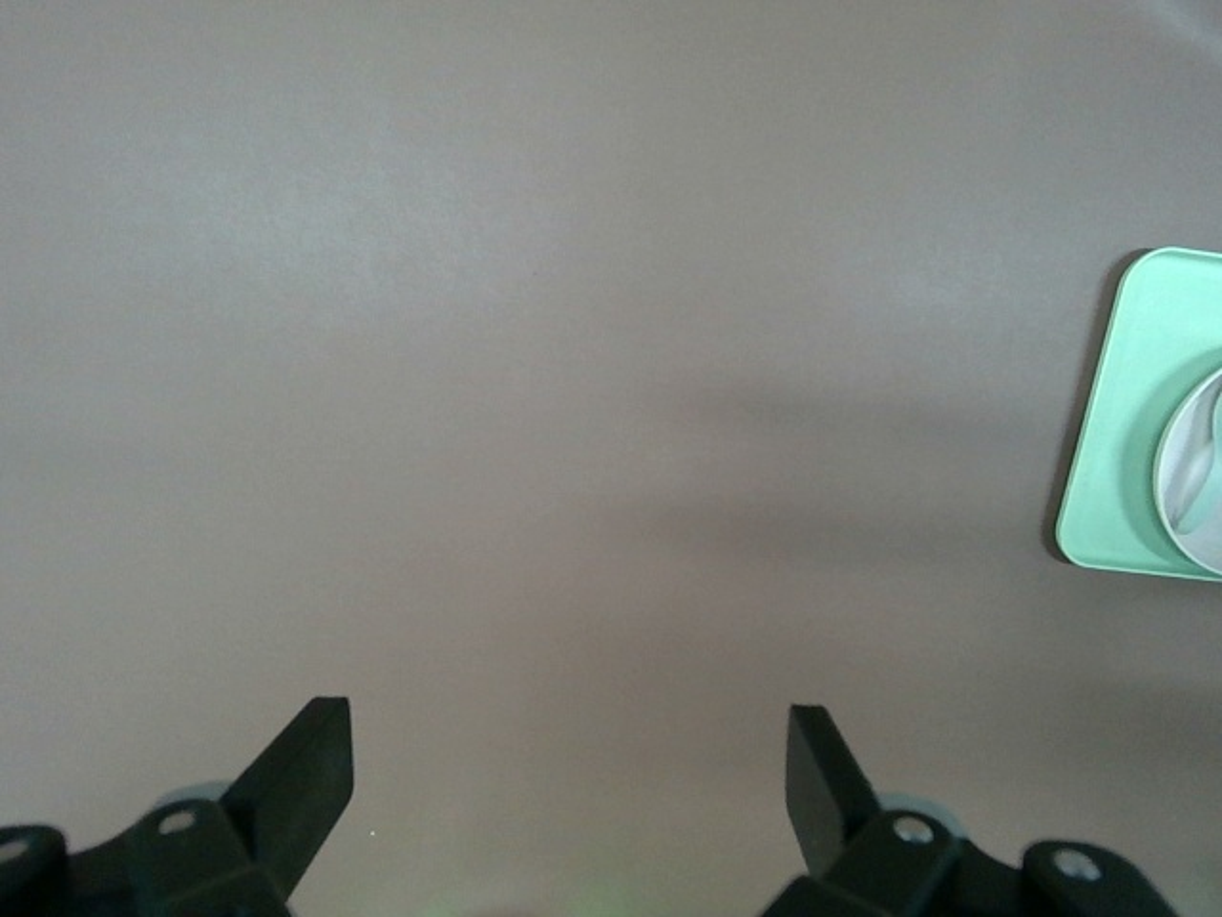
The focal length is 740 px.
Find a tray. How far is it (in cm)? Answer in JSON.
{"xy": [1165, 333], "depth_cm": 59.9}
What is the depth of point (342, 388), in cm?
57.9
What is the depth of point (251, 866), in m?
0.089
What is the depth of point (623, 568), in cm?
61.6
